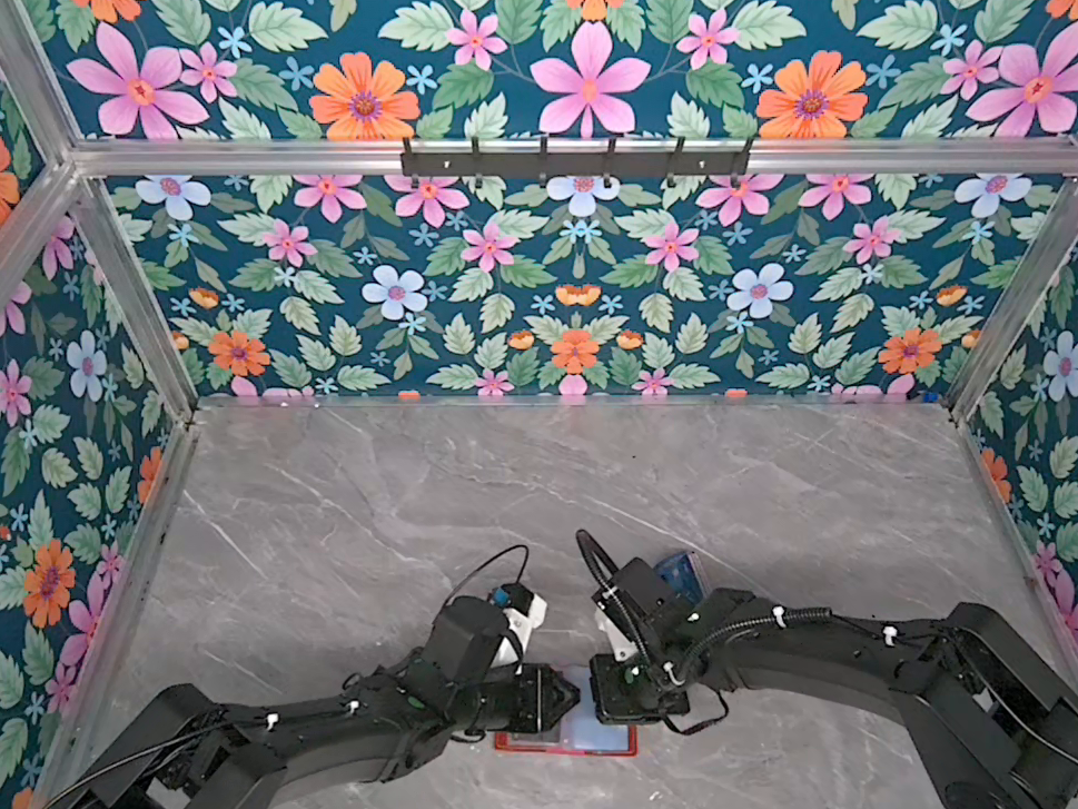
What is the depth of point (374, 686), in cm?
67.4
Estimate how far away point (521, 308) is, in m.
1.148
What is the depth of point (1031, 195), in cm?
100.2
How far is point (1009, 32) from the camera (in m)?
0.856
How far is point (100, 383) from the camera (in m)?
1.073
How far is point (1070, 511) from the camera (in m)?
1.036
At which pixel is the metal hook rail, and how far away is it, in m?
(679, 165), 0.932 m
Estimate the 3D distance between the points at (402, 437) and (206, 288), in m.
0.334
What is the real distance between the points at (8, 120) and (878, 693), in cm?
101.0
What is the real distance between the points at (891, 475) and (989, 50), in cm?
53.2
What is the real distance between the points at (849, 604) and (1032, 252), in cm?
51.7
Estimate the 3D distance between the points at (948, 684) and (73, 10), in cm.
100.4
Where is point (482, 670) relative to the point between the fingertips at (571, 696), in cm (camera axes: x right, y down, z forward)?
-8.7, -6.4, -15.2
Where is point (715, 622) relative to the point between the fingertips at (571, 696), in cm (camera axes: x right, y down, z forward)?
11.1, -11.7, -20.6
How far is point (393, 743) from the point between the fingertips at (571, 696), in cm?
29.4
